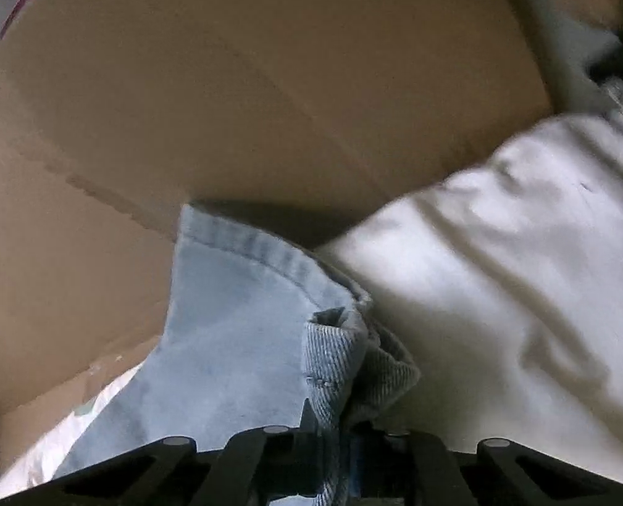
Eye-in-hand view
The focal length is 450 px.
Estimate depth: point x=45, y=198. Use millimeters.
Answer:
around 226 millimeters
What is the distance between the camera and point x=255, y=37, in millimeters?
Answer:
around 169 millimeters
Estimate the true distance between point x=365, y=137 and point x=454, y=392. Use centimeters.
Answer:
around 11.9 centimeters
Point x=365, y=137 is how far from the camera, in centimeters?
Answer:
around 20.9 centimeters
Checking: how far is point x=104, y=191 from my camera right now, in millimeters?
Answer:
around 226 millimeters
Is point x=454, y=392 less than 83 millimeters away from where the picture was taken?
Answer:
no
